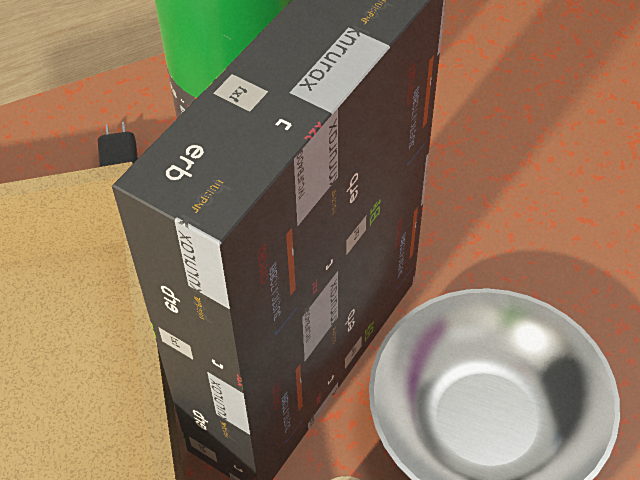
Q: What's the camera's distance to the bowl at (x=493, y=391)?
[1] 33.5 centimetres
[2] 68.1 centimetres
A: [2] 68.1 centimetres
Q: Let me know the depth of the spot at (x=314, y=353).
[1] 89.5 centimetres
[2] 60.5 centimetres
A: [2] 60.5 centimetres
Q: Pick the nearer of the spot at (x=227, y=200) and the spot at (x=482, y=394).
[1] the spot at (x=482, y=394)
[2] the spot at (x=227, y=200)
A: [2] the spot at (x=227, y=200)
